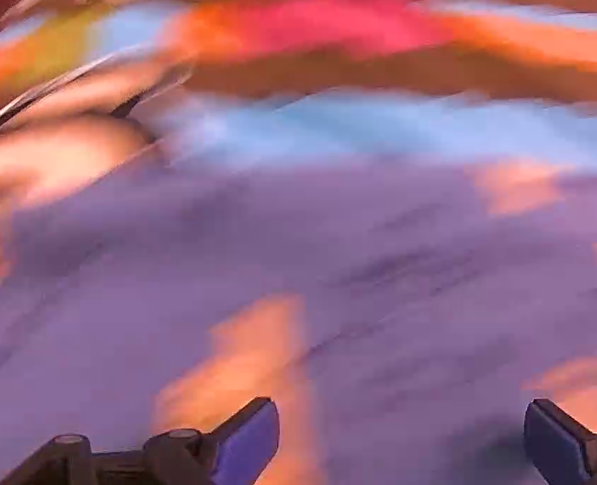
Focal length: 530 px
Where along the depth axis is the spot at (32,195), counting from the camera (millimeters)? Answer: 239 millimeters
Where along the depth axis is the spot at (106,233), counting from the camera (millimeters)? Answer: 217 millimeters
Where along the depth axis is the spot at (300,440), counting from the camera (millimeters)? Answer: 155 millimeters
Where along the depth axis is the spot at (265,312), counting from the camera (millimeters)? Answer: 188 millimeters
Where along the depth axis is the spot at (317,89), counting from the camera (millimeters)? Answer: 295 millimeters
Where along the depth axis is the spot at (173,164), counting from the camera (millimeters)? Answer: 245 millimeters
